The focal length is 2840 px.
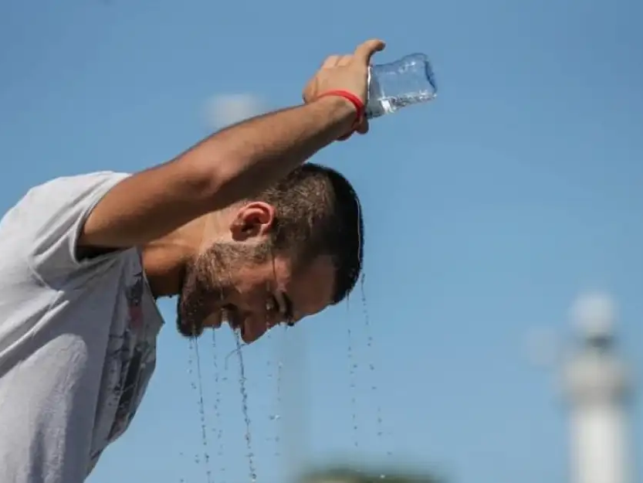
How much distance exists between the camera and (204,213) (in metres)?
7.55

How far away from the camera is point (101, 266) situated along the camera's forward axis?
7819mm

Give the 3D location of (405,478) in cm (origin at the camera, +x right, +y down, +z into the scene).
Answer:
(108, 305, 3656)

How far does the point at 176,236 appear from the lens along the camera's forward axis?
8.69m

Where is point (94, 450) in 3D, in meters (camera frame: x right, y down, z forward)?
(-0.67, 0.62, 8.38)

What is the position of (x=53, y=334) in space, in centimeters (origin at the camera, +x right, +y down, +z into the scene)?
(-73, 25, 775)

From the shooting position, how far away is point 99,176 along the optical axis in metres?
7.82

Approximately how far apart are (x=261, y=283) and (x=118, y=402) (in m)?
0.74

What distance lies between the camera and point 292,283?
8922mm

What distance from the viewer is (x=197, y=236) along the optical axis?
28.4 ft

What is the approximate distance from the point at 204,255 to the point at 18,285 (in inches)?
41.5

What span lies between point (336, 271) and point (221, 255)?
572 mm

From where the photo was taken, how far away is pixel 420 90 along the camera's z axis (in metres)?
9.58

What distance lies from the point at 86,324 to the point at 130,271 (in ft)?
1.01

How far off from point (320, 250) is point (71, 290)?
4.61 ft

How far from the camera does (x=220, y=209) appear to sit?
761cm

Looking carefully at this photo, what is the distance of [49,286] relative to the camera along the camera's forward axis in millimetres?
7737

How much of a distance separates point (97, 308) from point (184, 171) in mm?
698
